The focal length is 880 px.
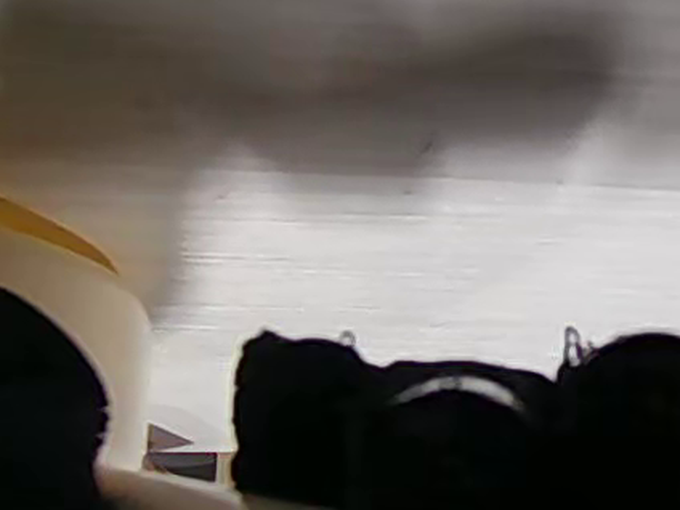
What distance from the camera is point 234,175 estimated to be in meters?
0.137

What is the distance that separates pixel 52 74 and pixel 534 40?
5.5cm

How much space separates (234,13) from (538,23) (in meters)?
0.030

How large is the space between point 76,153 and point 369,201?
0.041 metres

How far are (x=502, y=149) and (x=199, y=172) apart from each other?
0.045 m

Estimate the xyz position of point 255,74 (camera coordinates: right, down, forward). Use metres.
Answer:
(-0.009, -0.020, 0.106)

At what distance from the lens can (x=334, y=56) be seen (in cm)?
10.0

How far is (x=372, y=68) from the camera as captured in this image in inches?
4.01

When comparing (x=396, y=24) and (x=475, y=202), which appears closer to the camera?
(x=396, y=24)

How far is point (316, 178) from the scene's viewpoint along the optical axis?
13.4cm

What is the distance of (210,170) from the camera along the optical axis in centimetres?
13.5

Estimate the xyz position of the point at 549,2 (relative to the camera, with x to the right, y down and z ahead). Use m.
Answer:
(0.021, -0.025, 0.085)

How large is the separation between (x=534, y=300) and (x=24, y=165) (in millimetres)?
106

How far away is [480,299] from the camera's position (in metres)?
0.196

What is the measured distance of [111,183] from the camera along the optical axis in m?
0.144

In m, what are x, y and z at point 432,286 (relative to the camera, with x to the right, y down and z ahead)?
(0.020, 0.007, 0.187)

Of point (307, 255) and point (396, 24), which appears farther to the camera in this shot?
point (307, 255)

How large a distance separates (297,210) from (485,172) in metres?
0.035

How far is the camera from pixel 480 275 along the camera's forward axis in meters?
0.177

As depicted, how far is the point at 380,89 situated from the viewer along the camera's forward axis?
0.347 ft
